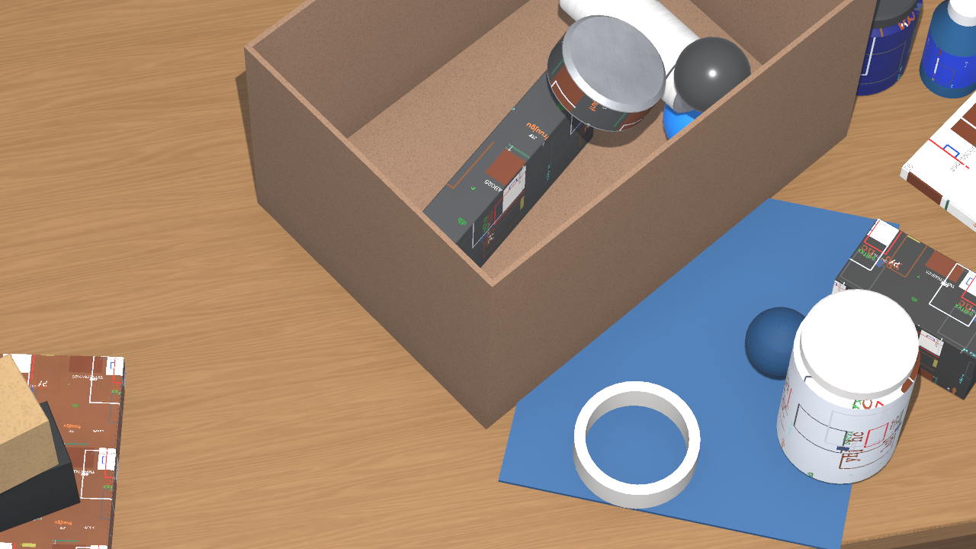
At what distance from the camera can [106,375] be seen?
2.362 metres

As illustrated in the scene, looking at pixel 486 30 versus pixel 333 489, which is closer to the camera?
pixel 333 489

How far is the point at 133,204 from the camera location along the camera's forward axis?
2461mm

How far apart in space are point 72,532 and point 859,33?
0.678 meters

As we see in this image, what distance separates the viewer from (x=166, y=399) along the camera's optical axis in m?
2.382

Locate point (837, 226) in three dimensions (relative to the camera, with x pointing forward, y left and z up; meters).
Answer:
(2.461, -0.268, 0.037)

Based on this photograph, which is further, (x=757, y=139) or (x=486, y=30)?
(x=486, y=30)

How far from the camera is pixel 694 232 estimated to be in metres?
2.402

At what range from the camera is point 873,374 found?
7.326 feet

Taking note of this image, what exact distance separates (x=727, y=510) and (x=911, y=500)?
136 mm

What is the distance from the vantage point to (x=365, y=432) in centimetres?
237.2

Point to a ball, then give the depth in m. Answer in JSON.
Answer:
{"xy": [709, 71], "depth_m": 2.333}

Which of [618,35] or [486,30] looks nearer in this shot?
[618,35]

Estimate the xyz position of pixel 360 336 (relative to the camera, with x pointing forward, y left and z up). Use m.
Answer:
(2.410, 0.096, -0.047)

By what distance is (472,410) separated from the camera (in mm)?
2372

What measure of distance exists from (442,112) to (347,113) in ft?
0.279

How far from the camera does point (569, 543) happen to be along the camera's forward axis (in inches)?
91.81

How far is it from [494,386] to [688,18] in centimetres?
39.5
